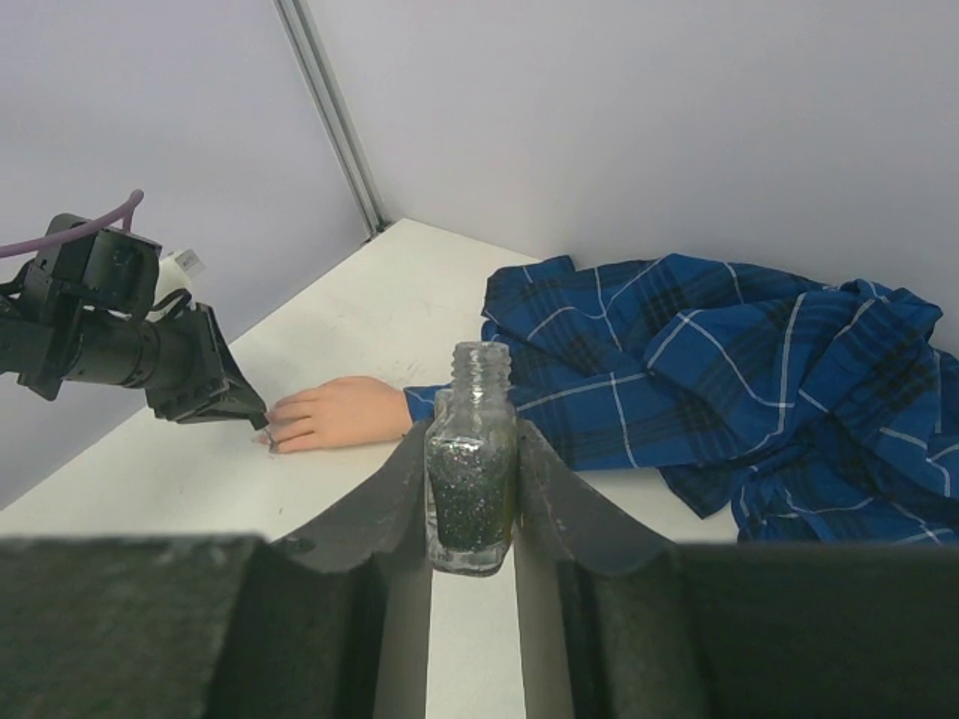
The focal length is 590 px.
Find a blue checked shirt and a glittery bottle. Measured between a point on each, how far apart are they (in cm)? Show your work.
Blue checked shirt: at (790, 397), depth ≈ 41.6 cm
Glittery bottle: at (471, 438), depth ≈ 10.9 cm
Offset across the image ≈ 22.3 cm
Depth offset = 41.6 − 10.9 = 30.7 cm
Distance = √(offset across the image² + depth offset²) = √(22.3² + 30.7²) = 37.9 cm
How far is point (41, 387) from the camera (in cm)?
40.8
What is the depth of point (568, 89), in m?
0.545
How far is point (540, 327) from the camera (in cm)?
57.4
